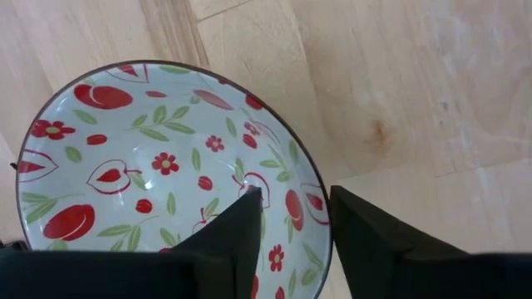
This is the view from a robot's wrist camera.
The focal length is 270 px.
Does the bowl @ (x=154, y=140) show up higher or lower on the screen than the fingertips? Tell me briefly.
The bowl @ (x=154, y=140) is higher in the picture.
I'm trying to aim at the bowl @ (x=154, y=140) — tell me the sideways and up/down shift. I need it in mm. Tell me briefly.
About 57 mm to the left and 21 mm up.
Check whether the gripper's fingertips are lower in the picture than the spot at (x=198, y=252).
No.
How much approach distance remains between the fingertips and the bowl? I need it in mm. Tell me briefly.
Around 9 mm to go.
